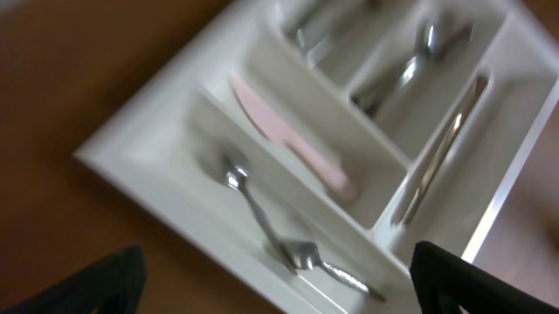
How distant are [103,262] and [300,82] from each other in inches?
8.33

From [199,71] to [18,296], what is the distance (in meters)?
0.216

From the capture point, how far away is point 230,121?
0.226 meters

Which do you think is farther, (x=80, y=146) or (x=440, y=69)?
(x=440, y=69)

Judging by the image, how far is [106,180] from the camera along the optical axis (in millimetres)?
232

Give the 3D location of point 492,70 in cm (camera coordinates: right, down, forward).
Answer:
(28.2, -11.7, 37.4)

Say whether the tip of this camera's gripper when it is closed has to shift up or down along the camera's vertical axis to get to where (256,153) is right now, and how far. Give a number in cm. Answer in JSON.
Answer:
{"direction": "up", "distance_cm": 3.8}

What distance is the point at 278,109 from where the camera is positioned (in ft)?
0.918

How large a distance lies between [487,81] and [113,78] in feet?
1.431

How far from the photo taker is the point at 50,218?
21.9 cm

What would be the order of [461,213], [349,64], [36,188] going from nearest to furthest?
[36,188]
[349,64]
[461,213]

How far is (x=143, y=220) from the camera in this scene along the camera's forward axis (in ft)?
0.784

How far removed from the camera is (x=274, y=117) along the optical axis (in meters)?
0.278

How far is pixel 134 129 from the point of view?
0.648 feet

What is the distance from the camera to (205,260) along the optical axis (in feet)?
0.825

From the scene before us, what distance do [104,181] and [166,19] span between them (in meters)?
0.153

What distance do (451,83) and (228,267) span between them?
0.297 meters

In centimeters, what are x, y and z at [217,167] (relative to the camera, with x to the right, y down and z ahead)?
(-5.7, 0.9, 25.7)

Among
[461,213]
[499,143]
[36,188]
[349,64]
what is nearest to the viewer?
[36,188]

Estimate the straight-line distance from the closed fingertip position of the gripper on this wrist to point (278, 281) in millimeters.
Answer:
151

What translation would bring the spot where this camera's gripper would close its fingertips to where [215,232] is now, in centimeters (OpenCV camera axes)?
(-4.8, 2.3, 11.9)

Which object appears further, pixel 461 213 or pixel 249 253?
pixel 461 213

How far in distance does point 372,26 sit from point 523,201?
1.020 ft

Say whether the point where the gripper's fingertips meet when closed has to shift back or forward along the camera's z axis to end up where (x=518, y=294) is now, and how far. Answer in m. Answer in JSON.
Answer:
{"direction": "back", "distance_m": 0.035}

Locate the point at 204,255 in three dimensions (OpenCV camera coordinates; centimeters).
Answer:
(-6.7, 8.8, 25.2)

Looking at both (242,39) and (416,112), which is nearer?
(242,39)

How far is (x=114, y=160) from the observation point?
0.192 metres
